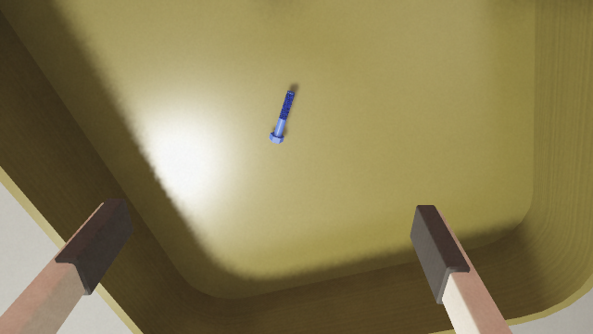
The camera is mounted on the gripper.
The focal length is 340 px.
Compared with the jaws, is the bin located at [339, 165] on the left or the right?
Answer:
right
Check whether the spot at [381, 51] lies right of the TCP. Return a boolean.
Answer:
true
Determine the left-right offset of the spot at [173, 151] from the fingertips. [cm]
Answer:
7.3 cm to the left
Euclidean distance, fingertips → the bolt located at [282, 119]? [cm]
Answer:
9.5 cm
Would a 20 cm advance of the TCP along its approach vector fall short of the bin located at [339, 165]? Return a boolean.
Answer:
false
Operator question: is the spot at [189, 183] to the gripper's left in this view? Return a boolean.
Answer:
true
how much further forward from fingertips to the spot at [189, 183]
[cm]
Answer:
10.1 cm
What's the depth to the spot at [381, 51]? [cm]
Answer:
19.0 cm
